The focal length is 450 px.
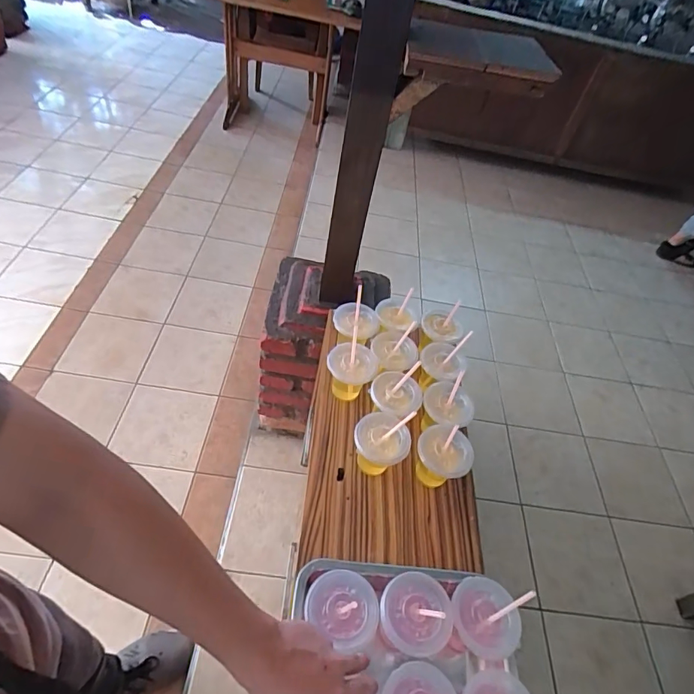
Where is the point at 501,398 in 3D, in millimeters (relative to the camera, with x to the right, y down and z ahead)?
(583, 194, 1699)

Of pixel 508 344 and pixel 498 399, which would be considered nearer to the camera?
pixel 498 399

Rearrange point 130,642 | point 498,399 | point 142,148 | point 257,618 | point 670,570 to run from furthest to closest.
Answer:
point 142,148, point 498,399, point 670,570, point 130,642, point 257,618

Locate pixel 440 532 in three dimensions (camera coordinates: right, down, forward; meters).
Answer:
(0.157, 0.313, 0.757)

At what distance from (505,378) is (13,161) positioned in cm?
254.5

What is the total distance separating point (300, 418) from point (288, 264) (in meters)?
0.486

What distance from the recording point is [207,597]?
39.1 centimetres

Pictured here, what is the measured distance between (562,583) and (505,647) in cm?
88.4

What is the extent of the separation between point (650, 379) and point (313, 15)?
235.2 centimetres

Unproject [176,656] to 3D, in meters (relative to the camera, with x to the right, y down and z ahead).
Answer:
(-0.412, 0.745, 1.085)

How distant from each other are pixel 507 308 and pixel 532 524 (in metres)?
0.974

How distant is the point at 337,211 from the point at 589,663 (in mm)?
1293

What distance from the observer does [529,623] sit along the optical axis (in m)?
1.207

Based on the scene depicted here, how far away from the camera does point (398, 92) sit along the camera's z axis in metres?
0.787

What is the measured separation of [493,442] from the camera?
1.552 meters

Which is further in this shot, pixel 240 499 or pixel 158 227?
pixel 158 227

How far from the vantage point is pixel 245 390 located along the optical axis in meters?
1.686

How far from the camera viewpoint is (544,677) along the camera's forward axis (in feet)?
3.710

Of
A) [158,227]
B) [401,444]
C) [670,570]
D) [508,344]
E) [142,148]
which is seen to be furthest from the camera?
[142,148]

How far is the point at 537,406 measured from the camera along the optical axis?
5.539ft

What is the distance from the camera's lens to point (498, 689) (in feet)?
1.755

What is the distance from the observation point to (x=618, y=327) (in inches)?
81.84

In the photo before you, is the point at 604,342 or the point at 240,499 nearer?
the point at 240,499
